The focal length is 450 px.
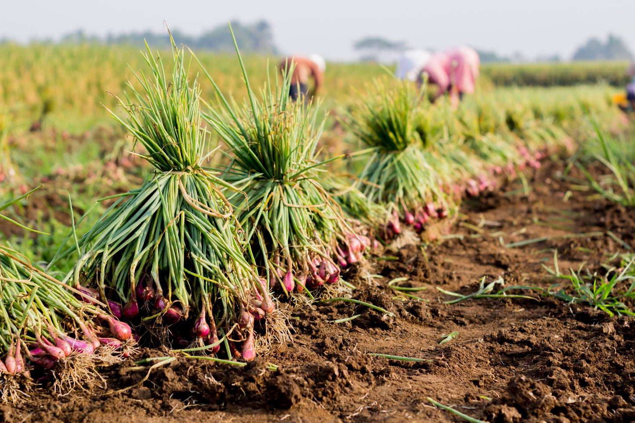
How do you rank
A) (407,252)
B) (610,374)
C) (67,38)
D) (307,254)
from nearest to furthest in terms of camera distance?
1. (610,374)
2. (307,254)
3. (407,252)
4. (67,38)

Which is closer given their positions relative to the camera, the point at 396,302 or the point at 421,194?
the point at 396,302

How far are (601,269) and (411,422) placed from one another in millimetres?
2378

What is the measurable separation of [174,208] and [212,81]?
0.69 m

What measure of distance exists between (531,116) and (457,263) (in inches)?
182

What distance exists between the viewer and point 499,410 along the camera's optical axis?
63.1 inches

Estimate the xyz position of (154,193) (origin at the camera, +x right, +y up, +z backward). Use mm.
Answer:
(-789, 87, -2172)

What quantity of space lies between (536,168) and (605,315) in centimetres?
443

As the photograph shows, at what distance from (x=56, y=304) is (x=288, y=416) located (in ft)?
3.33

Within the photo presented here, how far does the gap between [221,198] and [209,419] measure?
3.26ft

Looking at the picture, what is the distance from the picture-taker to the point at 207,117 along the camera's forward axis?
97.3 inches

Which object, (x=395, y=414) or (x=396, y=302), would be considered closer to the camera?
(x=395, y=414)

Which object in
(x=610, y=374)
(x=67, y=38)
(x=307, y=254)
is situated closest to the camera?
(x=610, y=374)

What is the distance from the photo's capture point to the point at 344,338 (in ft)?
7.07

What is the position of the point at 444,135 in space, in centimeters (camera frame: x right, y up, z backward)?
(132, 79, -470)

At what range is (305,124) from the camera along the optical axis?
8.86 feet

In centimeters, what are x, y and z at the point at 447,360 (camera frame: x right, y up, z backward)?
(58, -67, -203)

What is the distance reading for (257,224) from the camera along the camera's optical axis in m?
2.41

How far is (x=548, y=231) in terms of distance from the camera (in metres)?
4.15

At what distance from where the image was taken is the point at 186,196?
80.6 inches

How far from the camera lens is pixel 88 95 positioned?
11258mm

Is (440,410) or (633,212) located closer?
(440,410)

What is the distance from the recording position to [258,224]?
8.05ft
